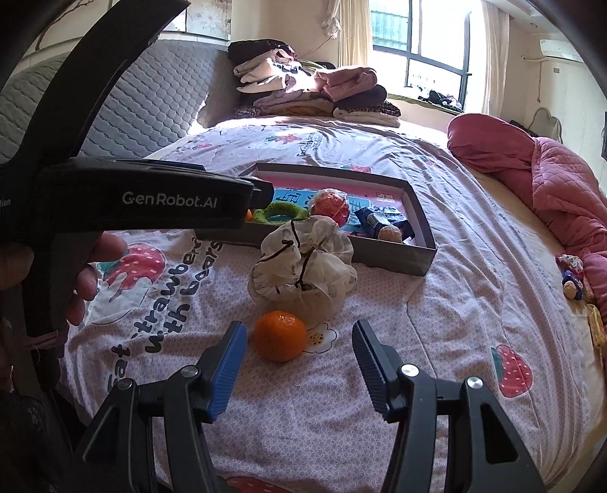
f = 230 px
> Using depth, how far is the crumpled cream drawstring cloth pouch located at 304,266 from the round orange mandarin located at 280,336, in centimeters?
5.6 cm
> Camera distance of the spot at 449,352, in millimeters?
167 mm
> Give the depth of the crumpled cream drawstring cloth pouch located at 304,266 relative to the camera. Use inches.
7.0 in
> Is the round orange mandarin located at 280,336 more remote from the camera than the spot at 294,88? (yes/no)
No
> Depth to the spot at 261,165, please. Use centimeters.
43.3 cm
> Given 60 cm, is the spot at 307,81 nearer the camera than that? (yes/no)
No
